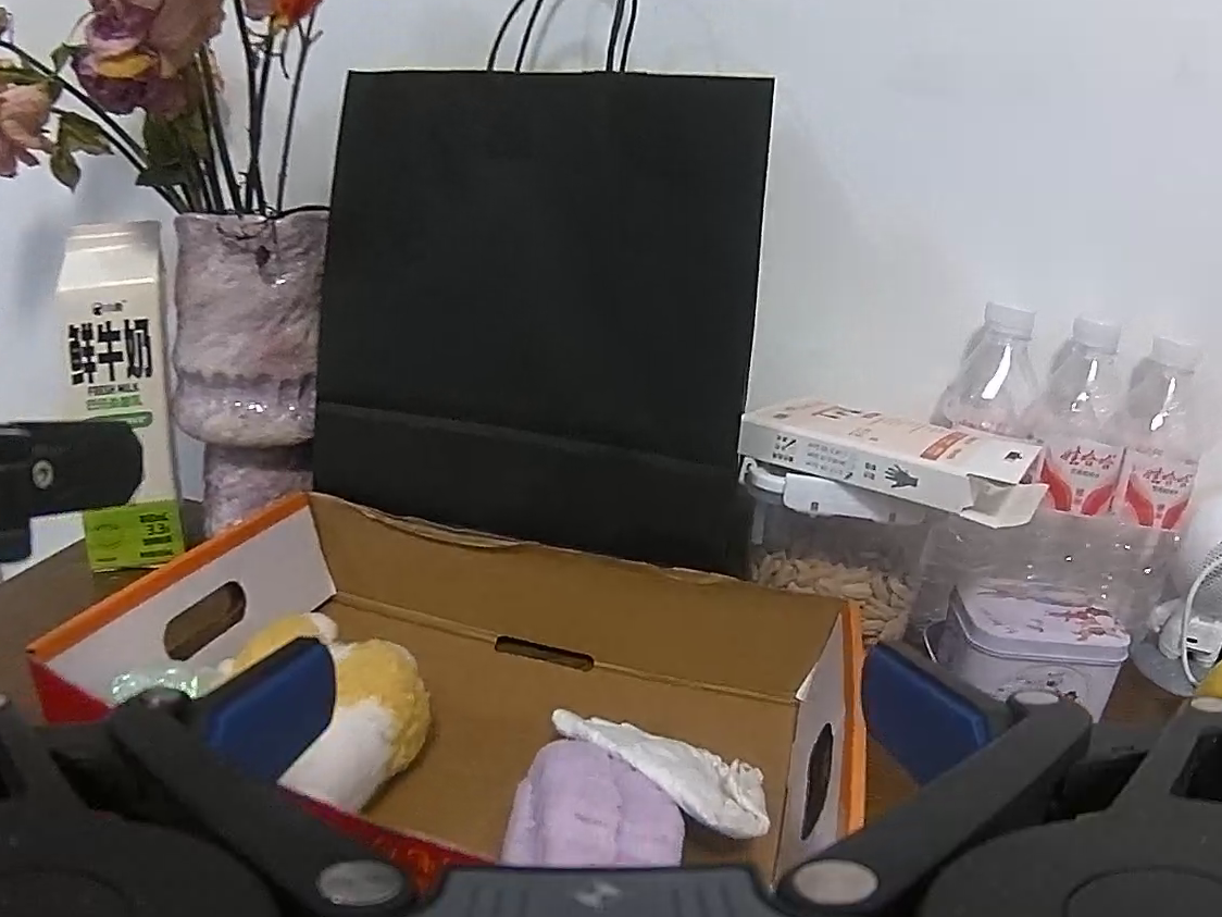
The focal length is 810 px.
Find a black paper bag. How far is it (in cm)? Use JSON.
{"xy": [540, 281], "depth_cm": 42.2}
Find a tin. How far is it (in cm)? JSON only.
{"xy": [1030, 651], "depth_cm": 38.6}
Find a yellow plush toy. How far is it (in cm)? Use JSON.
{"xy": [383, 710], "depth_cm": 31.2}
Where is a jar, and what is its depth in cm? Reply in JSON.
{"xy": [832, 550], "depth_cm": 43.3}
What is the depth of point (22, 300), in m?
0.652
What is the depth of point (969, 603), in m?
0.422
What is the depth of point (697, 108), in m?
0.373
